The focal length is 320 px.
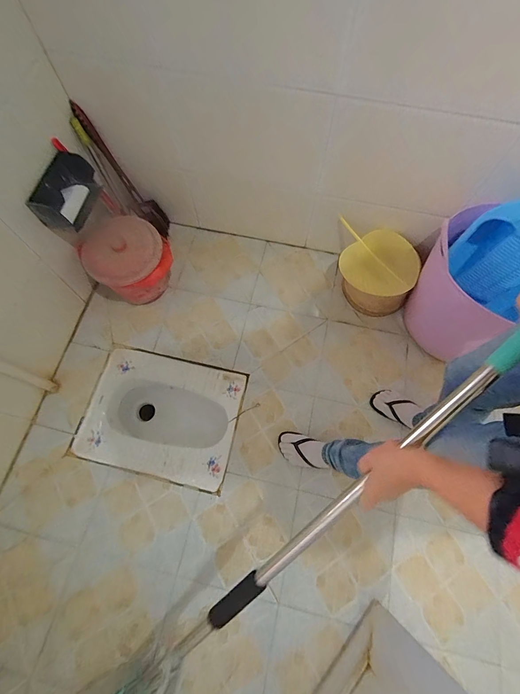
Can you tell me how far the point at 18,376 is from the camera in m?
0.942

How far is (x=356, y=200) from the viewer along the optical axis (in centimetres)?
105.2

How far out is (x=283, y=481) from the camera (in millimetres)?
1012

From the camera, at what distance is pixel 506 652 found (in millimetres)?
853

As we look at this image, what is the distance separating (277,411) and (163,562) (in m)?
0.544

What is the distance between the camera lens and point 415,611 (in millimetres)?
887

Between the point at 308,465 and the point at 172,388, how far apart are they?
52.1 centimetres

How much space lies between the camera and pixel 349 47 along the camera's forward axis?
2.249ft

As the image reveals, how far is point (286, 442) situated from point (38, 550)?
2.568 ft

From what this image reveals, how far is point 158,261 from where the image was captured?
1.032m

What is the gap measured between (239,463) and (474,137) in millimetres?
1084

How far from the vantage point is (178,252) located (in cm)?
124.5

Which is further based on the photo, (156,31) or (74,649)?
(74,649)

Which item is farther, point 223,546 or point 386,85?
point 223,546

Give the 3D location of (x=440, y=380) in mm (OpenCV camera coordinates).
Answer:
(592, 110, 1067)

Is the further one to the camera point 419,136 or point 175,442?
point 175,442

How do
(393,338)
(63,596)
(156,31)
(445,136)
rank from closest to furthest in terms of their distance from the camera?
(156,31), (445,136), (63,596), (393,338)

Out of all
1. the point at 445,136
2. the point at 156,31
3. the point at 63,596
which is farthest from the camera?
the point at 63,596

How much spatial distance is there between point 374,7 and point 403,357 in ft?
2.982

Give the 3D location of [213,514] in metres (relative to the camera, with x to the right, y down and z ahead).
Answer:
(-0.139, 0.504, 0.978)

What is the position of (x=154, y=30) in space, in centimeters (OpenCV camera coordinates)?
(-23.6, -70.8, 72.7)

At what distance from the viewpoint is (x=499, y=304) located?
1062 mm

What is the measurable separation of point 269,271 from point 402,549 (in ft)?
3.290
